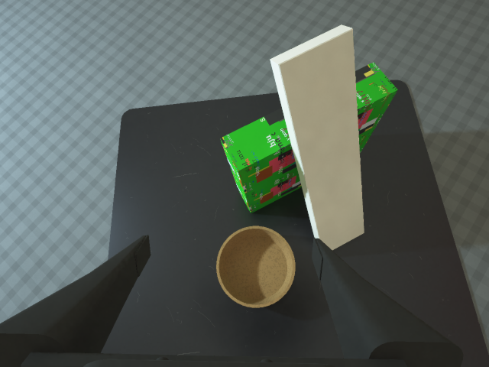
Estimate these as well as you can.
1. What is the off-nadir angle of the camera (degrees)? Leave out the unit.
21
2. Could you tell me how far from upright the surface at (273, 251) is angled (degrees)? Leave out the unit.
90
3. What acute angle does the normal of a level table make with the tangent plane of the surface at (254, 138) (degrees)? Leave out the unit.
90
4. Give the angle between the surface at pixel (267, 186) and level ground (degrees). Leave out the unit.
90
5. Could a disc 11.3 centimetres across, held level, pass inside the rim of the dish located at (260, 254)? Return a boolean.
False
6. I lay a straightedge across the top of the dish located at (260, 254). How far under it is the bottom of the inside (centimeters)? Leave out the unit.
2.0
